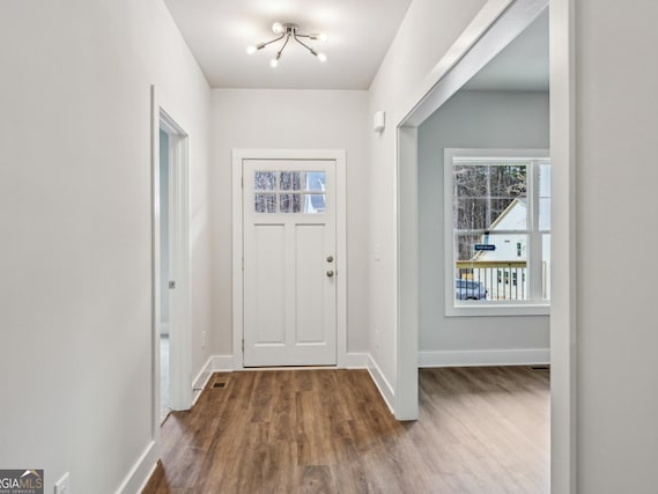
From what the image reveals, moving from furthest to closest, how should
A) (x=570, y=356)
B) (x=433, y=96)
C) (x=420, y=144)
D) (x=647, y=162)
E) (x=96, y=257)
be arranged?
(x=420, y=144) → (x=433, y=96) → (x=96, y=257) → (x=570, y=356) → (x=647, y=162)

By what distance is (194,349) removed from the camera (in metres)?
3.62

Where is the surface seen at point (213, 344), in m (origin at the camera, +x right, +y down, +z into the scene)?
(-1.10, 0.92, 4.29)

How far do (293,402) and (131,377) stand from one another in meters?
1.54

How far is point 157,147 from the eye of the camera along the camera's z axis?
8.44ft

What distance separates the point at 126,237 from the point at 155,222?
0.43m

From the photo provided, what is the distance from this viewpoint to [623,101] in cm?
96

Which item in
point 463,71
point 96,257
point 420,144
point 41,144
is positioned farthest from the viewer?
point 420,144

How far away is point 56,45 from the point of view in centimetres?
148

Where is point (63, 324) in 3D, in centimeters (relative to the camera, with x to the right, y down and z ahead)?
(-88, 26, 152)

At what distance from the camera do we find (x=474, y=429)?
2870 mm

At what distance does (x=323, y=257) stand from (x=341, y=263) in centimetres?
19

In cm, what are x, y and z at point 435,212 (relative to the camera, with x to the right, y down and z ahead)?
(103, -34, 433)

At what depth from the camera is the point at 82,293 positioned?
166 cm

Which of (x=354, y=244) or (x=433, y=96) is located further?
(x=354, y=244)

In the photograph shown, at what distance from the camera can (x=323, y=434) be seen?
2.82 meters

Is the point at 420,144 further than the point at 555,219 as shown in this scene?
Yes

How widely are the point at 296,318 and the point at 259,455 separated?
6.17 ft

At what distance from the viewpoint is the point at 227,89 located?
432 cm

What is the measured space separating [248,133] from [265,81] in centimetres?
51

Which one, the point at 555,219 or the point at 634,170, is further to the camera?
the point at 555,219

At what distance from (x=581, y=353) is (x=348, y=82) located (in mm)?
3566

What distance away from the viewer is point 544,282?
4.40 metres
